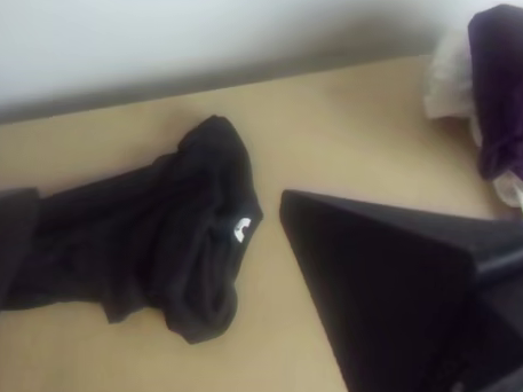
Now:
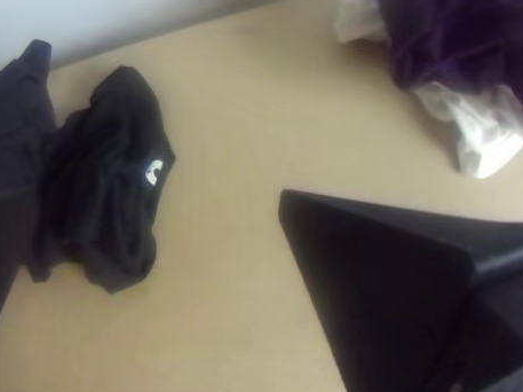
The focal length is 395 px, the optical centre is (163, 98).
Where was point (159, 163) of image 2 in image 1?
[248, 221]
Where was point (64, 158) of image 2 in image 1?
[150, 204]
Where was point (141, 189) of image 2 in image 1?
[229, 246]
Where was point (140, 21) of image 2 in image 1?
[222, 61]
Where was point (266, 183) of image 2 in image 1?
hidden
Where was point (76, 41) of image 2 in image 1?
[154, 73]
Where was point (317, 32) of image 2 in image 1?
[404, 102]
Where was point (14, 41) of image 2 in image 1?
[90, 65]
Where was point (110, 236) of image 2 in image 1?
[196, 291]
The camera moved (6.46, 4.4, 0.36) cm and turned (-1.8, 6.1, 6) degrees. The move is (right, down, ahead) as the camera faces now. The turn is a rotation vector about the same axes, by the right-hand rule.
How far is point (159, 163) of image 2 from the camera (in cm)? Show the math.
In image 1: (248, 221)
Lens distortion: too large to triangulate
Estimated depth: about 41.5 cm
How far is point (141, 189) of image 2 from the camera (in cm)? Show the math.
In image 1: (229, 246)
Lens distortion: too large to triangulate
Estimated depth: about 39.7 cm
